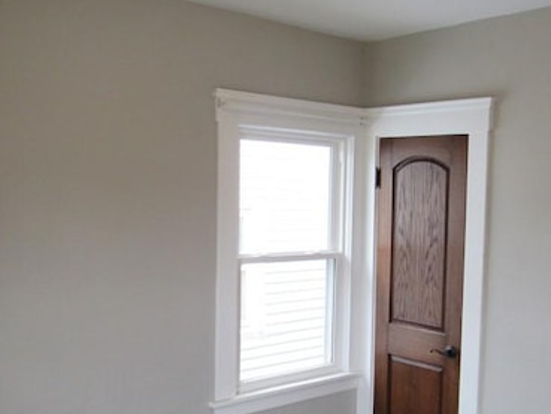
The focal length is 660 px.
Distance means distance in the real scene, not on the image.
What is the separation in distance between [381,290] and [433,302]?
1.22ft

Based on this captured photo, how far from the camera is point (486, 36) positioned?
3.18m

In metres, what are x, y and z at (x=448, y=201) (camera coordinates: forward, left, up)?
(3.30, -0.88, 0.03)

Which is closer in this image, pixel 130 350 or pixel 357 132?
pixel 130 350

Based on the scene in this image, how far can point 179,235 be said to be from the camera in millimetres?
3106

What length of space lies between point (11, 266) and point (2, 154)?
1.42 ft

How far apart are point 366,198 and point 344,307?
2.10 feet

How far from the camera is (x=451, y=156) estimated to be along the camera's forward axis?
10.8 feet

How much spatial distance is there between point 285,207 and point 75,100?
1.21m

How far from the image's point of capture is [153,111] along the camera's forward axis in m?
3.01

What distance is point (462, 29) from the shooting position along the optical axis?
3.29m

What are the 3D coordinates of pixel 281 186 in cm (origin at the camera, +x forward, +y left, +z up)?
(351, -4, 11)

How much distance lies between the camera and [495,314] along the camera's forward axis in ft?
10.2

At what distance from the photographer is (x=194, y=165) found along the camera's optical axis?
313 cm

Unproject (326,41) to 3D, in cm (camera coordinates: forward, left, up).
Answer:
(363, -28, 90)

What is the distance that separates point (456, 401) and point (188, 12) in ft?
7.55

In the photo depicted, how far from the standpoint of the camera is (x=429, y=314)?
3.40 metres

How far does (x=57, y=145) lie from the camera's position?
9.09 feet

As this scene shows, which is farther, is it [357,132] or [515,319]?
[357,132]

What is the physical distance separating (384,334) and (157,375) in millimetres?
1306
